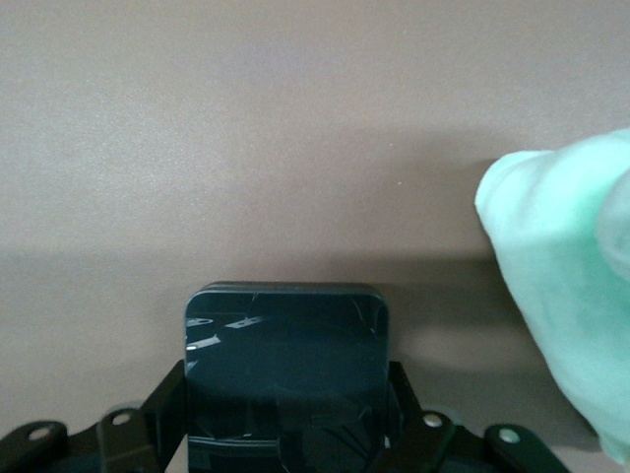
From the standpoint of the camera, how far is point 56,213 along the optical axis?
6.24 inches

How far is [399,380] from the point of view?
0.439 ft

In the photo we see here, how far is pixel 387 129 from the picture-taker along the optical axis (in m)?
0.16

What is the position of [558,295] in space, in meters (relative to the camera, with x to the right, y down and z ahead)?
(0.069, 0.016, 0.108)

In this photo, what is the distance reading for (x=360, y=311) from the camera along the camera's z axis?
0.425ft

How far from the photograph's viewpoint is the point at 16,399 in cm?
16.2

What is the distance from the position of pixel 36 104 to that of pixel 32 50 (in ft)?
0.07

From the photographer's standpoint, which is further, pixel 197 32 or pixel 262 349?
pixel 197 32

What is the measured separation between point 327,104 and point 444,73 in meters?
0.05

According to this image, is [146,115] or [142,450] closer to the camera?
[142,450]

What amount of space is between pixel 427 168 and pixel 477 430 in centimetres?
11.7

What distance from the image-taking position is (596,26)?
0.518ft

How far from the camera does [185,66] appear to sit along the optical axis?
0.513ft

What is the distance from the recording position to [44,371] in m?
0.16

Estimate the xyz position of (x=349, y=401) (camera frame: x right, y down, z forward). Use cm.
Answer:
(1.1, 5.6, 13.1)

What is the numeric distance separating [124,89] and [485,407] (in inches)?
8.07
